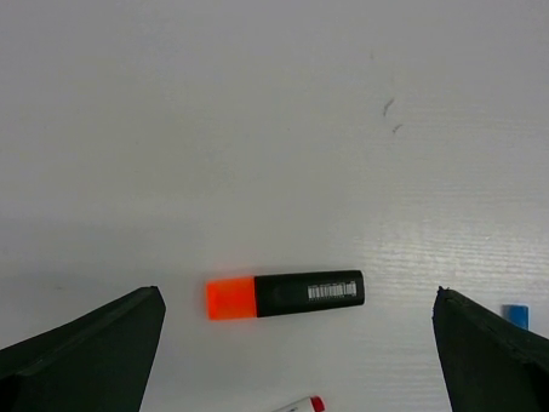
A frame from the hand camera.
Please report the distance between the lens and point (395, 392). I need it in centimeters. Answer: 31.2 cm
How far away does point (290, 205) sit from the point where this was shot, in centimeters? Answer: 33.1 cm
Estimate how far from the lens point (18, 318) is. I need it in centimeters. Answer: 32.6 cm
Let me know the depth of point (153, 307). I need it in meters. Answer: 0.145 m
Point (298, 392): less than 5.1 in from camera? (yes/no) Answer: No
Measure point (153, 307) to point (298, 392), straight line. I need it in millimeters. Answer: 202 mm
